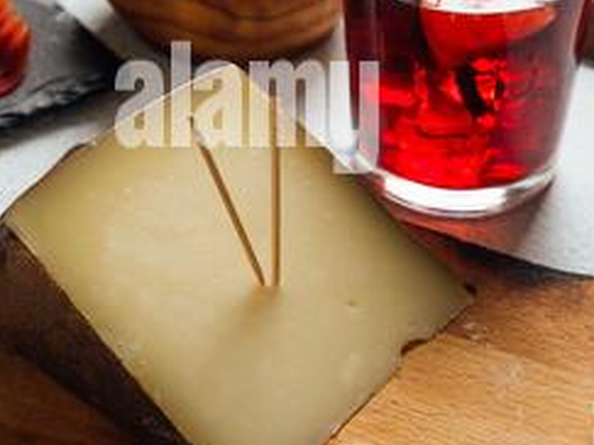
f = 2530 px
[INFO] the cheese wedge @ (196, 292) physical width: 14.4 cm
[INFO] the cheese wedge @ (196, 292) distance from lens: 82.5 cm
